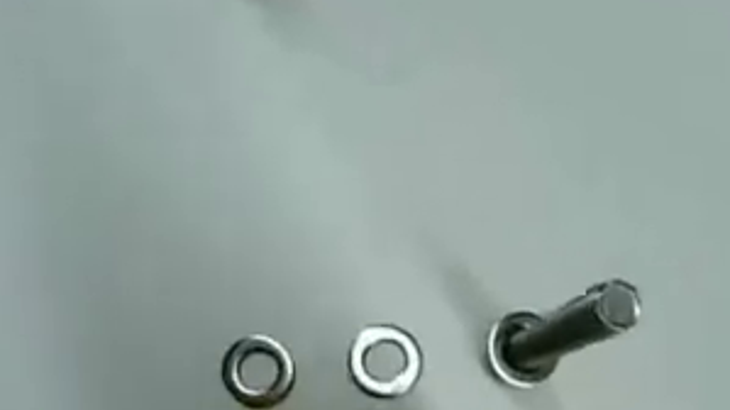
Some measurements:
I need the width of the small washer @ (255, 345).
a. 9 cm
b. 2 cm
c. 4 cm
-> b.
